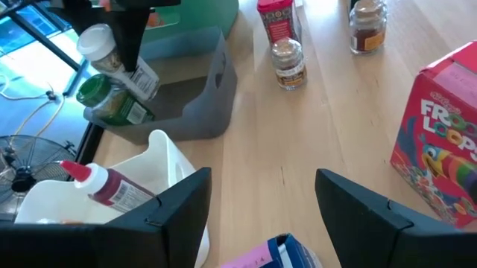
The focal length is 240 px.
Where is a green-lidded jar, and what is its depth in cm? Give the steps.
Position in the image: (105, 96)
Edge pixels: (101, 119), (127, 91)
Apparent size = √((127 - 101)² + (119 - 91)²) = 38 px
True size ≈ 5.0 cm
Depth = focal length × true size / apparent size = 240 × 5.0 / 38 = 31.6 cm
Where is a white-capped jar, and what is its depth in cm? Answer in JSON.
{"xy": [97, 48], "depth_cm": 26.7}
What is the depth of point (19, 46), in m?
3.577
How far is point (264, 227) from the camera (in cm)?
24.6
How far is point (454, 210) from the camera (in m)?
0.176
